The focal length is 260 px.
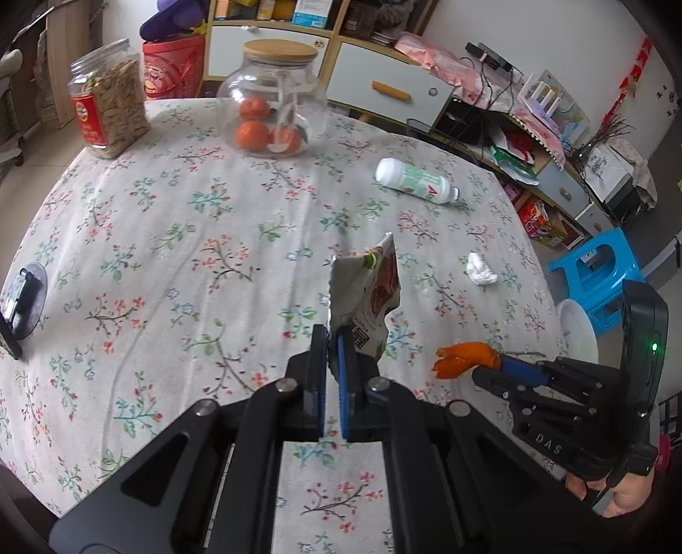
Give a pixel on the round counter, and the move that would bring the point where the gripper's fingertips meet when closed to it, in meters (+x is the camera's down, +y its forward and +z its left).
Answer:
(179,239), offset (-0.060, 0.071, 0.133)

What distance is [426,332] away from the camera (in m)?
0.227

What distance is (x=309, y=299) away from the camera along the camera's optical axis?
0.684 ft

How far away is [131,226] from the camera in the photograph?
0.633ft

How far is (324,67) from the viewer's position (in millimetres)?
604

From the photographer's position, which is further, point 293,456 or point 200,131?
point 200,131

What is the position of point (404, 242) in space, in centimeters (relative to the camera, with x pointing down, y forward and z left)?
(-2.8, 27.7, -7.9)

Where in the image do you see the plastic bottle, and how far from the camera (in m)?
(416,181), 0.297 m

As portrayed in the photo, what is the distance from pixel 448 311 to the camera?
0.808 ft

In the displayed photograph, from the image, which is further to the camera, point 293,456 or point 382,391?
point 293,456

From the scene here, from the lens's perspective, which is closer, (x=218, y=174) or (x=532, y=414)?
(x=532, y=414)

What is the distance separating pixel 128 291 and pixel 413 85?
83.5 centimetres

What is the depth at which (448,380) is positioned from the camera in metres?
0.206

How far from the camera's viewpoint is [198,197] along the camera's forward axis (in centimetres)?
22.9

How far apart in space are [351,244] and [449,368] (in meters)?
0.145

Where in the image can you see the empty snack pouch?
(369, 294)

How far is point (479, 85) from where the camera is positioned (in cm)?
60.1

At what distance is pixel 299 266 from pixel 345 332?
0.396 feet

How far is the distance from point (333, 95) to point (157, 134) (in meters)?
0.598

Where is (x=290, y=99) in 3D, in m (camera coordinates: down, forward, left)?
(-0.149, 0.195, 0.036)
